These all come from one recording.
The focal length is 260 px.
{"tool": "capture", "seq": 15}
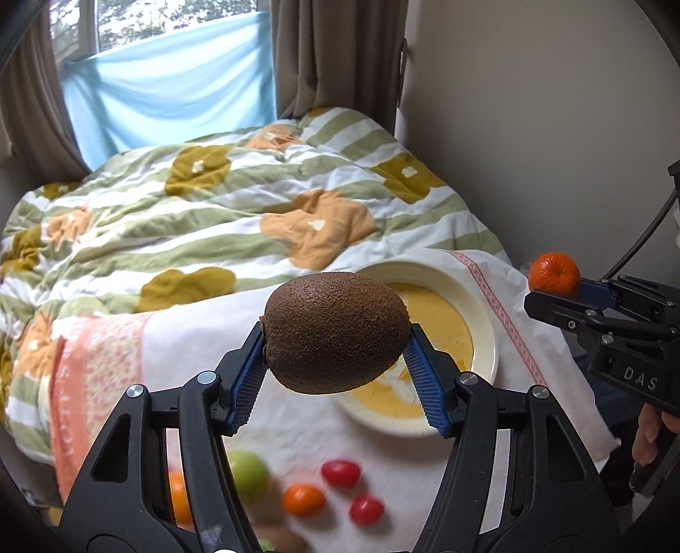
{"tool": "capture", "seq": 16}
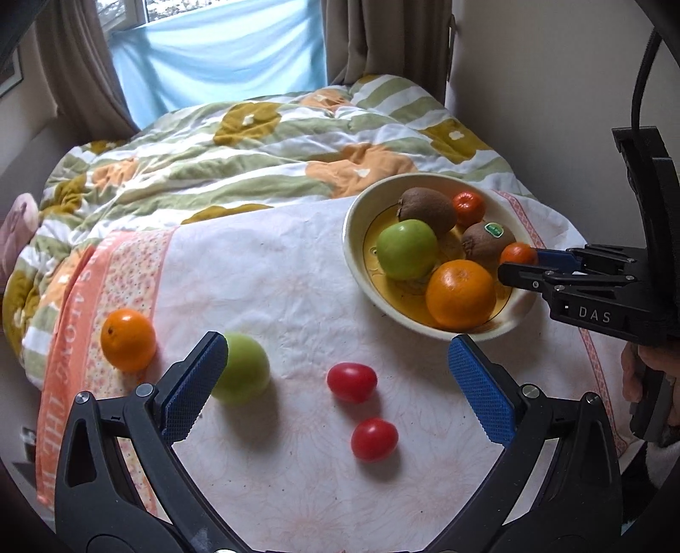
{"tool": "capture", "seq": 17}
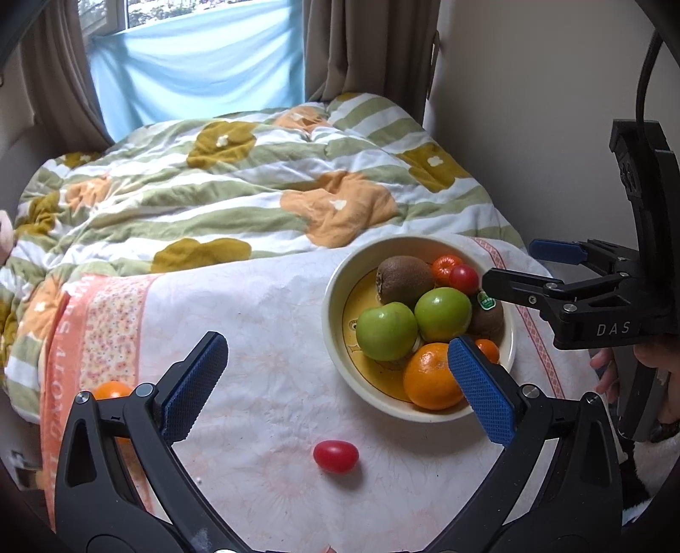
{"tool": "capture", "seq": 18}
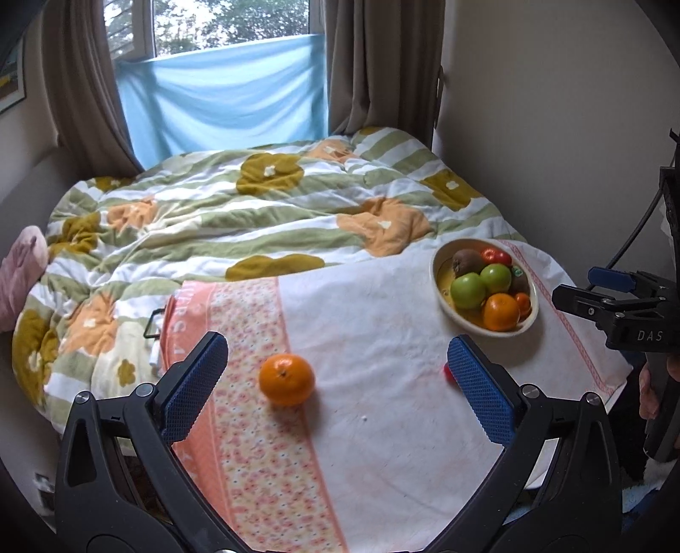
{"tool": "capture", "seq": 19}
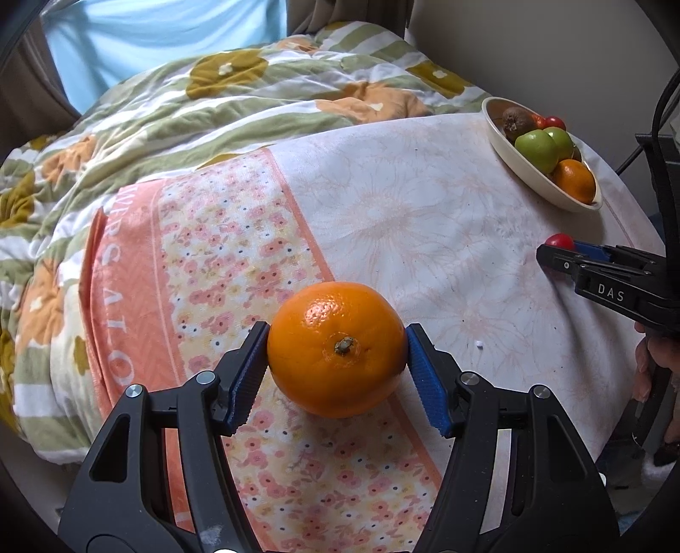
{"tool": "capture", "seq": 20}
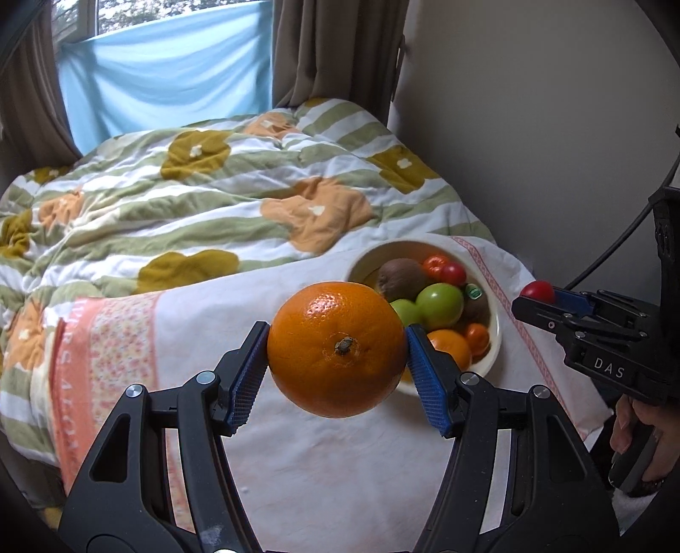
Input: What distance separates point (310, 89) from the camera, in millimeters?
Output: Roughly 944 mm
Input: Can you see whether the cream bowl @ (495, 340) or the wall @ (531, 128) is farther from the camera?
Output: The wall
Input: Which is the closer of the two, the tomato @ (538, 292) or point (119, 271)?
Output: The tomato @ (538, 292)
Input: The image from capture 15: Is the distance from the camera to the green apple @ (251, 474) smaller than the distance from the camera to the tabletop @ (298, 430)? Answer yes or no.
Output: Yes
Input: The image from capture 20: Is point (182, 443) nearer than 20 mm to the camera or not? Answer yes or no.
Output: No
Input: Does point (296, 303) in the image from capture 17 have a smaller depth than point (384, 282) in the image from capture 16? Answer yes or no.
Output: No
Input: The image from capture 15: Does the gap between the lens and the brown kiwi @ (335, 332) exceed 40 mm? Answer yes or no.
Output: Yes
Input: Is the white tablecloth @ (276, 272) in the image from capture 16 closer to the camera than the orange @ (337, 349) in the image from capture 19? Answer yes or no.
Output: No
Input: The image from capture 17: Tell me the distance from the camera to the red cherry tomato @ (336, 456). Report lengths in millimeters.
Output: Roughly 157 mm
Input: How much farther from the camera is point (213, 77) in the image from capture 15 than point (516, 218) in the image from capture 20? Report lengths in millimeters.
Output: 182 mm
